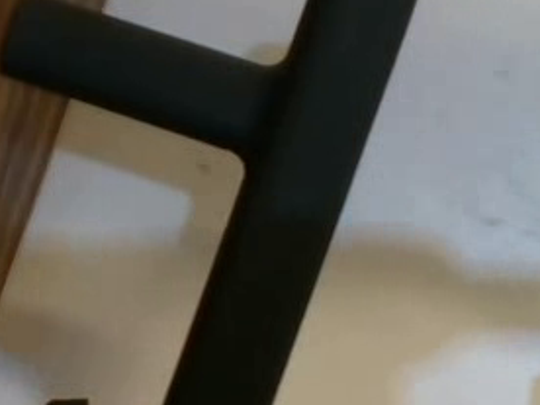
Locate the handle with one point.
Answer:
[261, 265]

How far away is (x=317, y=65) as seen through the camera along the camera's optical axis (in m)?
0.17

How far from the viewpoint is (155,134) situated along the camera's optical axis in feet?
0.79

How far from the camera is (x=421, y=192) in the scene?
0.781 feet

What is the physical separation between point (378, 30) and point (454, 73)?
7.1 centimetres

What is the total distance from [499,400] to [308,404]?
3.6cm

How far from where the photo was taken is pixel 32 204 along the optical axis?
239 mm

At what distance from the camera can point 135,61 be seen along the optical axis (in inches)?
6.81

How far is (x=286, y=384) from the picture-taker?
236 millimetres

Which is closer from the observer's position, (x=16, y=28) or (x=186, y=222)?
(x=16, y=28)

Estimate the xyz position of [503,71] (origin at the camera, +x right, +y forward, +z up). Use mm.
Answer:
(45, 239, 26)

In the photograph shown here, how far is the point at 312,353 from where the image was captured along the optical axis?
0.776 ft

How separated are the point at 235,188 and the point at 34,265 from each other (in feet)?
0.15

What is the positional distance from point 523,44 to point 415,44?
2.0 cm

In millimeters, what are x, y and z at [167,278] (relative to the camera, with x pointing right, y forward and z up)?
(-21, 239, -16)

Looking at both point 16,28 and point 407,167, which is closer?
point 16,28

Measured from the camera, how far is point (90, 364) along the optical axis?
0.24 metres
